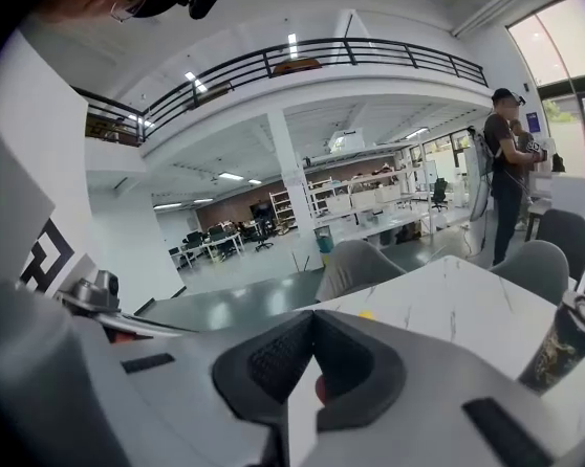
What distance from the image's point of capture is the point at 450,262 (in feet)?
1.424

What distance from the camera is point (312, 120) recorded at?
2849 mm

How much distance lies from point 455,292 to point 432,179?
6.442m

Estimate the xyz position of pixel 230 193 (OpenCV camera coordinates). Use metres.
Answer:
(-2.466, -1.579, 6.063)

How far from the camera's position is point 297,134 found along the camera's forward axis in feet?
10.945

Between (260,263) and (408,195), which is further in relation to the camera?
(260,263)

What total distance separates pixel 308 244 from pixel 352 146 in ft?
5.002

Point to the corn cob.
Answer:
(367,314)

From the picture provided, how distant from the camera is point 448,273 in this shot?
1.285ft

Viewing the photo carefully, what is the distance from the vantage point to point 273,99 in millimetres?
1802

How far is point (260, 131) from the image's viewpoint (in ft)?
8.697

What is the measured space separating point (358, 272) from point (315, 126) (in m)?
3.442

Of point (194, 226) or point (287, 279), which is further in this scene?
point (194, 226)

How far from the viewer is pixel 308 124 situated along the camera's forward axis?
295.8cm

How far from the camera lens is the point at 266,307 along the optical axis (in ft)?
6.509

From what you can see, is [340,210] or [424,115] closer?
[340,210]

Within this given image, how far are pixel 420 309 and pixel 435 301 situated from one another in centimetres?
5.8

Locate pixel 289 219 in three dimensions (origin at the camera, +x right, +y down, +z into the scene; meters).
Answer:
(-0.110, -0.573, 6.418)
